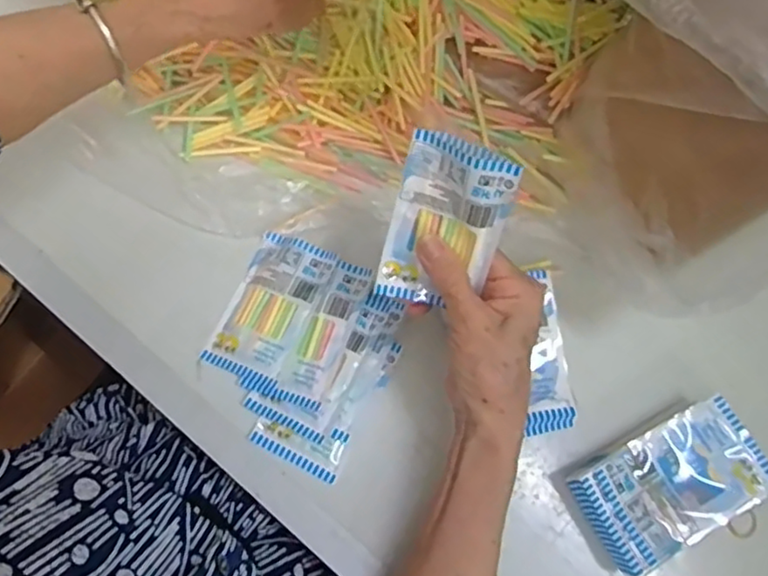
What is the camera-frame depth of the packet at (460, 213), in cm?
37.4
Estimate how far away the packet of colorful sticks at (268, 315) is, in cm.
45.5
